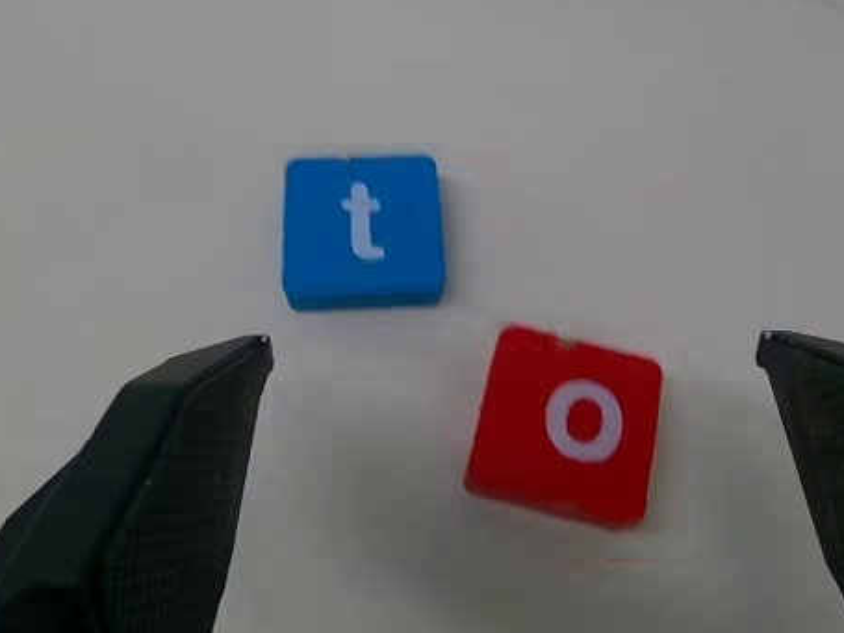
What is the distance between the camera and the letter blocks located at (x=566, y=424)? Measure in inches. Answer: approx. 5.1 inches
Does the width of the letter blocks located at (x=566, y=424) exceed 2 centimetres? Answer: yes
